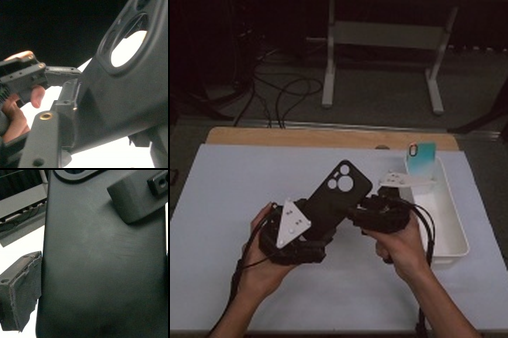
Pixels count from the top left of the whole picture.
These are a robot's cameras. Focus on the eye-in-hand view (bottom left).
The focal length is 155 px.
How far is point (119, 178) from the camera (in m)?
0.097
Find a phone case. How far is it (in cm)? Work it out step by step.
Pixel: (102, 269)
Opposite edges: (43, 250), (166, 261)
Span in pixels = √((166 − 43)² + (261 − 250)²) = 123 px
Actual span ≈ 7.1 cm
Depth = focal length × actual span / span in pixels = 155 × 7.1 / 123 = 8.9 cm
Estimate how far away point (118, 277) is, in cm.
8.6
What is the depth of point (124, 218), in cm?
8.7
